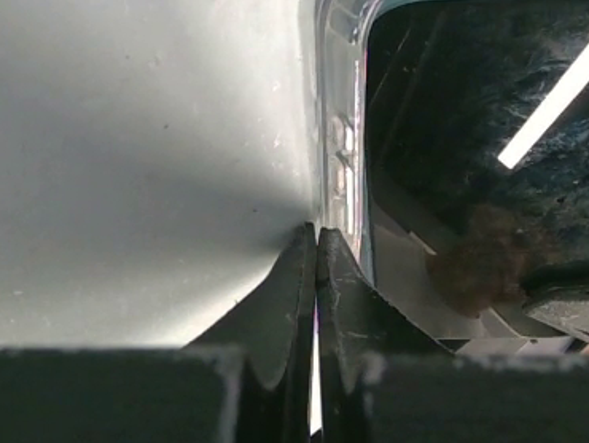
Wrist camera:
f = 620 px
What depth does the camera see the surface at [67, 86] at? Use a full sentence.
The distance between the lens and the surface at [67, 86] is 82 mm.
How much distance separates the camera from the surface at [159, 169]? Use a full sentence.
In camera coordinates, the surface at [159, 169] has a depth of 104 mm.
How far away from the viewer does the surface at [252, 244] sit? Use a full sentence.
The scene depth at the surface at [252, 244] is 139 mm.
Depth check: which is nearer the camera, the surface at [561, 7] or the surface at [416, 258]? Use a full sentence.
Checking the surface at [561, 7] against the surface at [416, 258], the one with less depth is the surface at [561, 7].
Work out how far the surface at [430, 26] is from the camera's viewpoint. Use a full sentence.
The surface at [430, 26] appears at a camera distance of 104 mm.
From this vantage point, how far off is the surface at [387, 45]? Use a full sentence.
Looking through the camera, the surface at [387, 45] is about 107 mm away.
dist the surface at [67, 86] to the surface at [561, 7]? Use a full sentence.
The distance from the surface at [67, 86] to the surface at [561, 7] is 80 mm.
